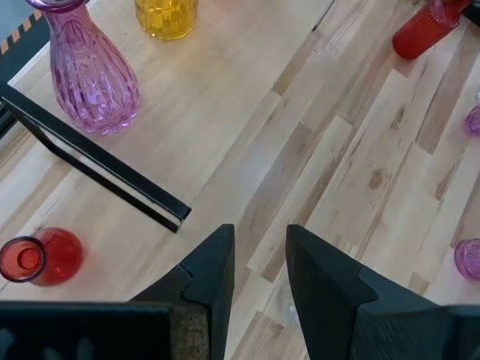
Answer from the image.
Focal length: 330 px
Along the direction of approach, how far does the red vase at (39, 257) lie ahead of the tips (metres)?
0.173
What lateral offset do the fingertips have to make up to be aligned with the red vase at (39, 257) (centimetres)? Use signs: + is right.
-20.2
